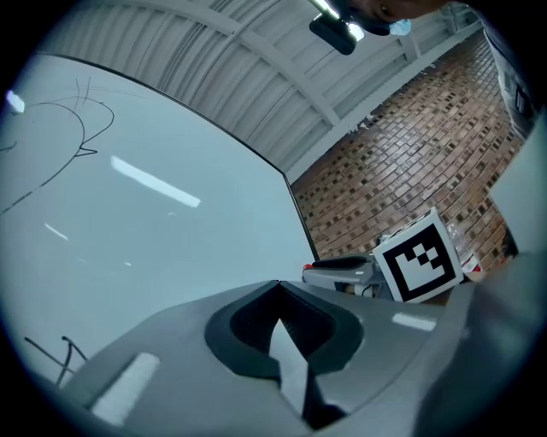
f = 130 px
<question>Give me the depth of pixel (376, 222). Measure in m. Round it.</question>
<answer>0.71 meters</answer>
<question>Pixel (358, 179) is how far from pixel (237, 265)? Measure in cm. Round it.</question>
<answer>106 centimeters</answer>
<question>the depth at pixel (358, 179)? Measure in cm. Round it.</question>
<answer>87 centimeters</answer>
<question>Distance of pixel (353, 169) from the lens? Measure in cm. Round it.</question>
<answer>92 centimeters</answer>
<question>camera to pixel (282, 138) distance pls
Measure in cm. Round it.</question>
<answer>140 centimeters</answer>
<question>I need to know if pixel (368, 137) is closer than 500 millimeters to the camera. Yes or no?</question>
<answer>no</answer>
